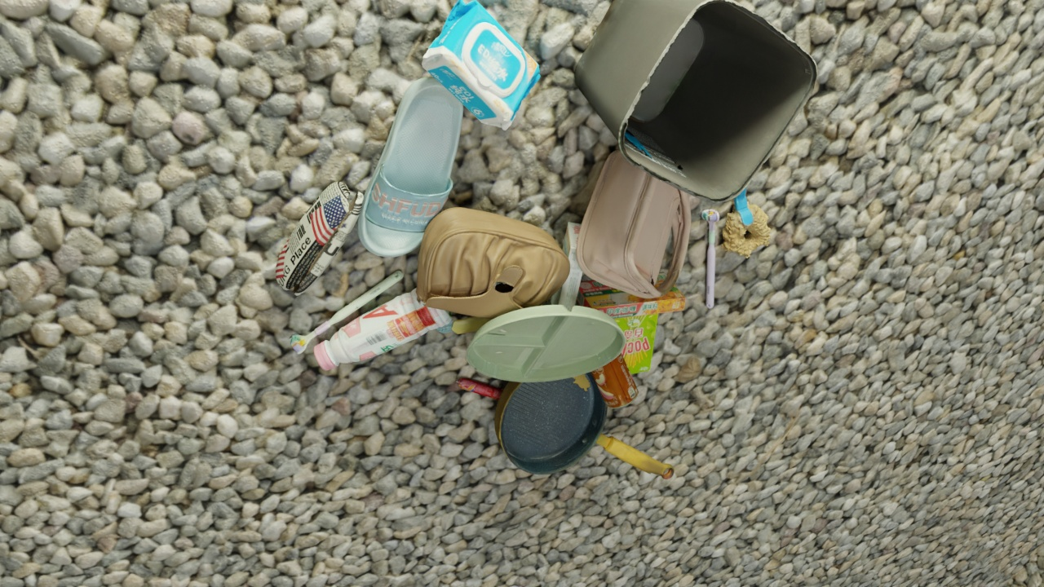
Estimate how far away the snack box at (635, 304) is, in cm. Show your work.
Edges: (580, 293), (685, 305)
True size across the view ≈ 16.3 cm
Apparent size = √((685 − 580)² + (305 − 293)²) = 106 px
Focal length ≈ 750 px
Distance = focal length × true size / apparent size = 750 × 16.3 / 106 = 115.3 cm
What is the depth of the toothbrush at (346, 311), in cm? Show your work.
Edges: (292, 348), (398, 270)
True size across the view ≈ 18.6 cm
Apparent size = √((398 − 292)² + (348 − 270)²) = 132 px
Distance = focal length × true size / apparent size = 750 × 18.6 / 132 = 105.7 cm
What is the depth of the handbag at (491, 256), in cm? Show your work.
Edges: (417, 262), (568, 262)
True size across the view ≈ 20.3 cm
Apparent size = 568 − 417 = 151 px
Distance = focal length × true size / apparent size = 750 × 20.3 / 151 = 100.8 cm
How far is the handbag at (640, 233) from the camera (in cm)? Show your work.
Edges: (656, 178), (614, 288)
True size across the view ≈ 17.0 cm
Apparent size = √((656 − 614)² + (288 − 178)²) = 118 px
Distance = focal length × true size / apparent size = 750 × 17.0 / 118 = 108.1 cm
